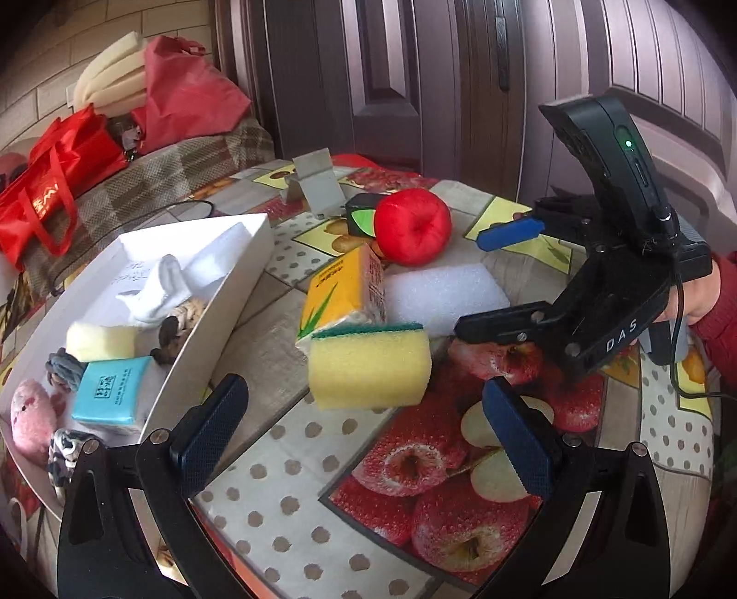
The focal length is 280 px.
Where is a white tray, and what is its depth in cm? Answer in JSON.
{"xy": [183, 390], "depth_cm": 13.0}
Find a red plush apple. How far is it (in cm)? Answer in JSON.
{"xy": [413, 225], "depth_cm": 21.7}
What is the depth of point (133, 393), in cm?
11.7
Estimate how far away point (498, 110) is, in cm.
35.4
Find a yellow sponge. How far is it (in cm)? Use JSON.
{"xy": [359, 367], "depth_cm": 12.7}
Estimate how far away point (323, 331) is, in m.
0.145
